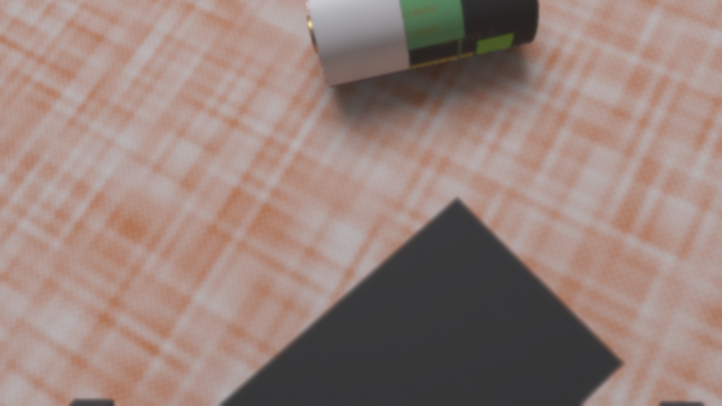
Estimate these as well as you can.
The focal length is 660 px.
Operator: Tell me the distance from the viewpoint to the battery at [412, 33]. Use m. Round it. Format: JSON
Robot: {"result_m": 0.15}
Operator: Looking at this photo, what's the depth of the spot at [231, 259] in m? Round it. Format: JSON
Robot: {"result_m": 0.15}
Operator: Say how far the spot at [69, 120] is from the battery at [412, 33]. Use m. Round it. Format: JSON
Robot: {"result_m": 0.09}
Operator: Measure the straight-line distance from the spot at [31, 50] to the spot at [256, 395]. Use m. Round it. Format: JSON
Robot: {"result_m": 0.13}
Operator: Quick one: depth of the spot at [256, 395] in m? Round it. Format: JSON
Robot: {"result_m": 0.10}
Operator: Please report the distance between the lens and the spot at [84, 62]. Use m. Round it. Format: JSON
Robot: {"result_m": 0.18}
Operator: How much distance separates the camera from the spot at [31, 50] in m? Round it. Format: JSON
Robot: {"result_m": 0.18}
Operator: distance from the spot at [314, 86] to the spot at [84, 62] in m? Round it. Format: JSON
Robot: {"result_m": 0.06}
